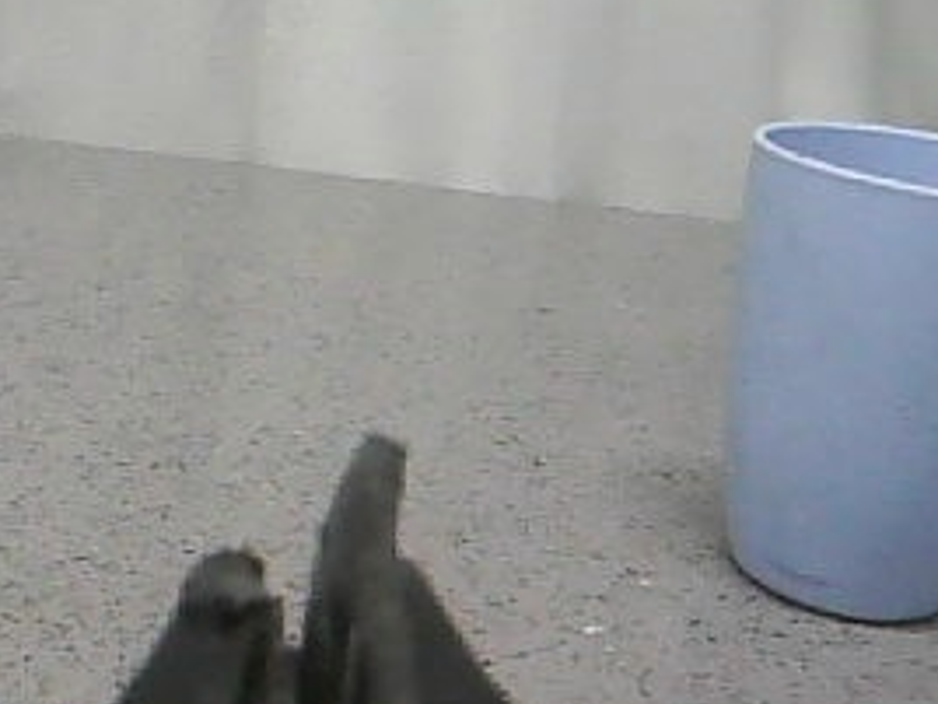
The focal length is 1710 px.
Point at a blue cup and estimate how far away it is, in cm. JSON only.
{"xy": [918, 260], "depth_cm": 36.5}
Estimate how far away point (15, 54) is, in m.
0.786
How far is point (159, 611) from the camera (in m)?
0.368
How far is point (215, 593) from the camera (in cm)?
10.9
